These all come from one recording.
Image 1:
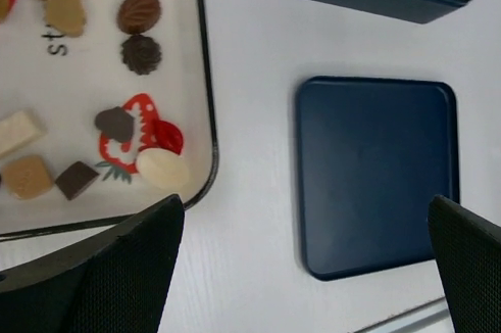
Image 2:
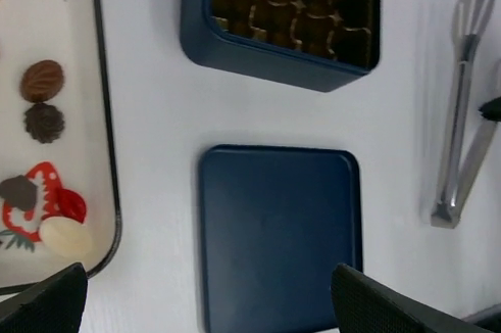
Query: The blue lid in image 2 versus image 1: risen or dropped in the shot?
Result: dropped
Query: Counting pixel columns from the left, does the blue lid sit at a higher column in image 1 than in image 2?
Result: yes
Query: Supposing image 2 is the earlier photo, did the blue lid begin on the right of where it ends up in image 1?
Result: no
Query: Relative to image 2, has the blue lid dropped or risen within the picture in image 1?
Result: risen
